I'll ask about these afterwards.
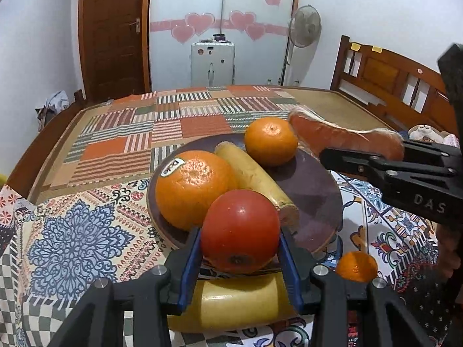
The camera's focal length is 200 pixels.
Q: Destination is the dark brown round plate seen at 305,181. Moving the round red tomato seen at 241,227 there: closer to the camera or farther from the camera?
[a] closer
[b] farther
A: [b]
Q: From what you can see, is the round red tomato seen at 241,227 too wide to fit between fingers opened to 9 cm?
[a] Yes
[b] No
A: [b]
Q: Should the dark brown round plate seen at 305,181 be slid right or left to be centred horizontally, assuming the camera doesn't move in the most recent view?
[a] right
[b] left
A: [b]
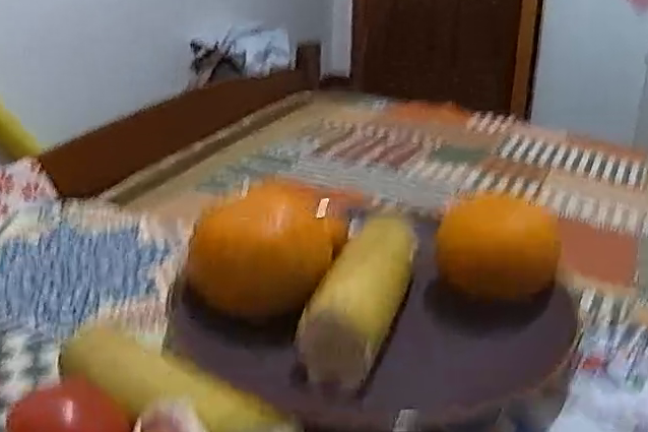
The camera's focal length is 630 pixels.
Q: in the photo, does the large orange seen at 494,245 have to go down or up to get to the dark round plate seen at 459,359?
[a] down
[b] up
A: [a]
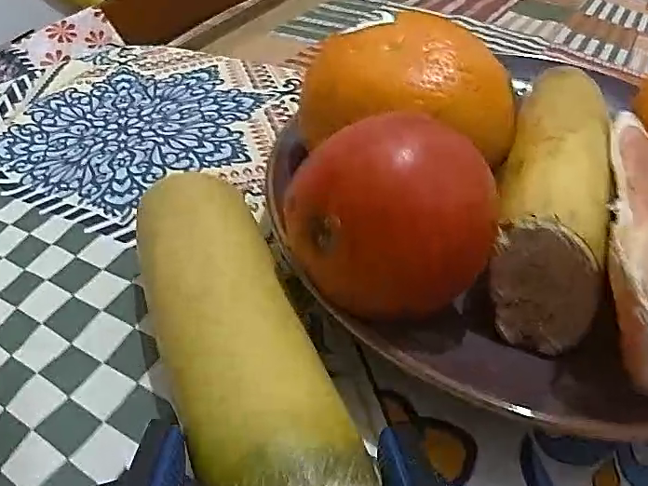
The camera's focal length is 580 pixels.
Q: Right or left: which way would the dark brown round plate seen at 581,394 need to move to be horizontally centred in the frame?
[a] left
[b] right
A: [a]
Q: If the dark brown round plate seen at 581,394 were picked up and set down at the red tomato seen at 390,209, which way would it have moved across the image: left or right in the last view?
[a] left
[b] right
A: [a]
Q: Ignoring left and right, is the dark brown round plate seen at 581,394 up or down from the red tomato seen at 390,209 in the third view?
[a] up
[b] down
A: [b]
